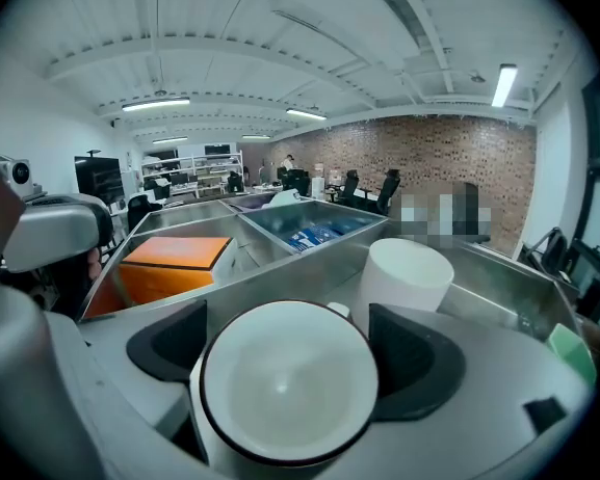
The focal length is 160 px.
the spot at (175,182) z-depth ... 4.2 m
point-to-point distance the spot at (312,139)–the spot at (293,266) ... 5.6 m
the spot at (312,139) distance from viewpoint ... 4.7 m
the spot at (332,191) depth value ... 4.3 m
